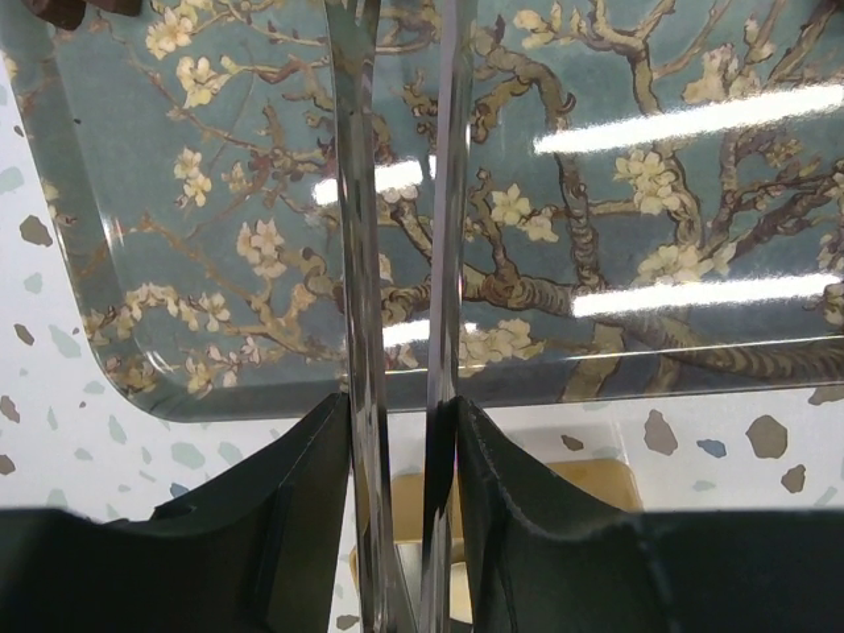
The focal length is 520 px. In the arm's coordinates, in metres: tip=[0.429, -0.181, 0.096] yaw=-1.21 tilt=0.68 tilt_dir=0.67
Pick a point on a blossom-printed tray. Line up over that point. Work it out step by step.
Blossom-printed tray: at (654, 234)
Where the gripper would land: (450, 344)
Error right in the picture ≈ 0.078 m
Error up in the picture ≈ 0.048 m
Picture right, in the arm's axes = (cos(yaw), sin(yaw)) = (cos(-1.21), sin(-1.21)) = (0.353, -0.936)
Picture up, in the arm's axes = (-sin(yaw), cos(yaw)) = (0.936, 0.353)
Move = error right × picture right + error up × picture up = 0.078 × (0.353, -0.936) + 0.048 × (0.936, 0.353) = (0.072, -0.056) m
New position = tip + move = (0.429, -0.181) + (0.072, -0.056) = (0.501, -0.237) m
Length of the move = √(0.072² + (-0.056)²) = 0.091 m
Lined up before moving (within 0.02 m)? 0.091 ≥ 0.02, so no
